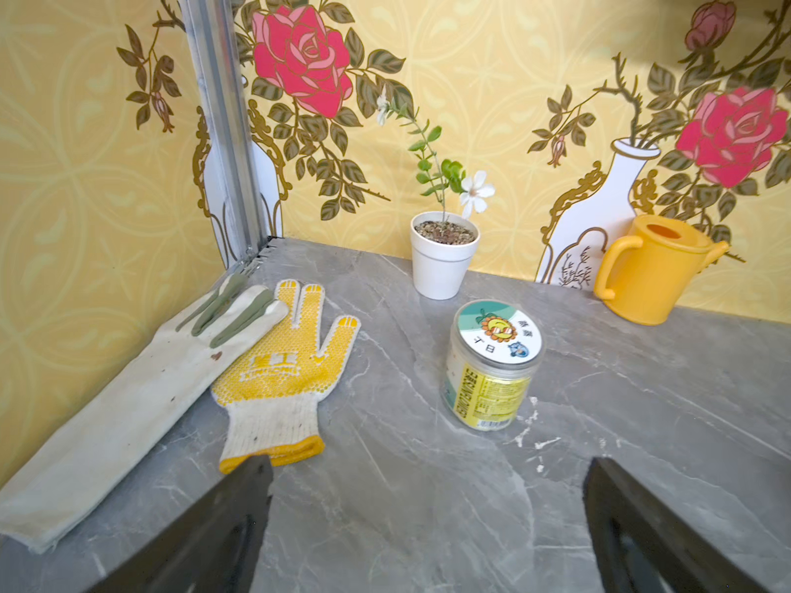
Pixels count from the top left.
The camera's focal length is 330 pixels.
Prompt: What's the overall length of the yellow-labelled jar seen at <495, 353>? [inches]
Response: 4.3

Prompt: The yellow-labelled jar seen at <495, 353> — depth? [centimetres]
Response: 26.4

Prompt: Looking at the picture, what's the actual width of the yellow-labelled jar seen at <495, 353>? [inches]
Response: 2.7

